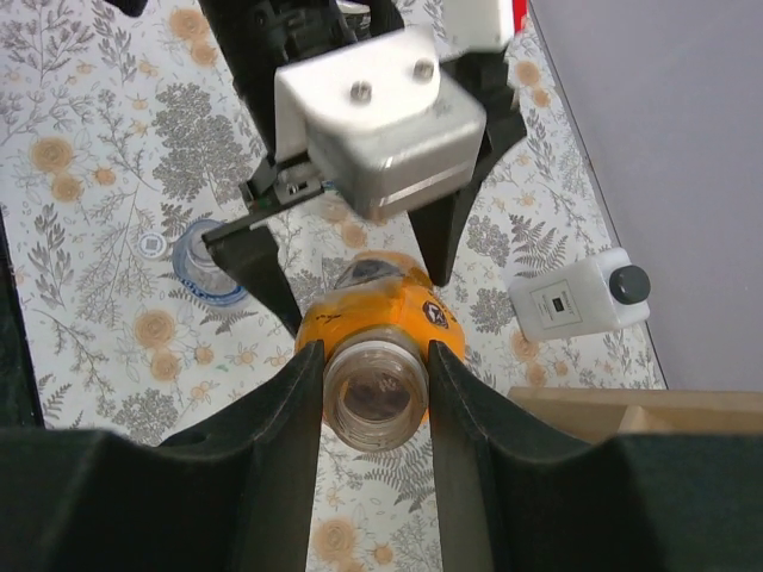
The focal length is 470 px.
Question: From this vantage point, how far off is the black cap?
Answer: 0.424 m.

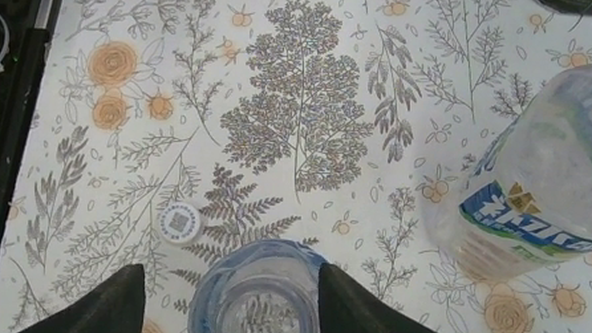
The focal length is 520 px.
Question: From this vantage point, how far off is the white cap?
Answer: 0.352 m.

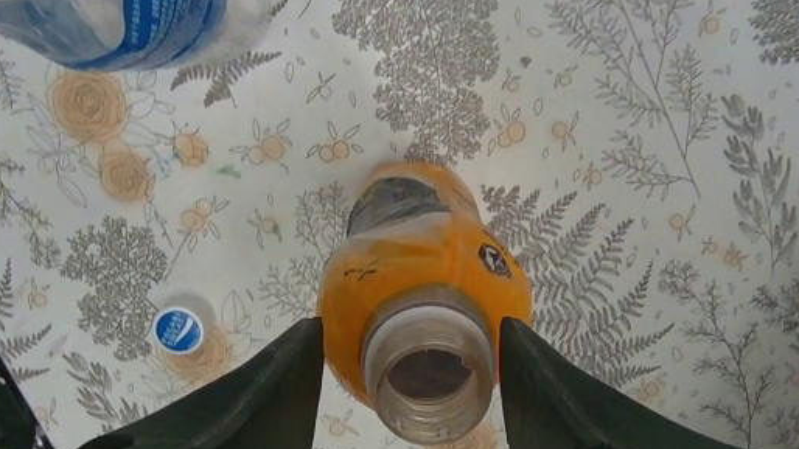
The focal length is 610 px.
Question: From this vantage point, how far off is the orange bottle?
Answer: 0.141 m.

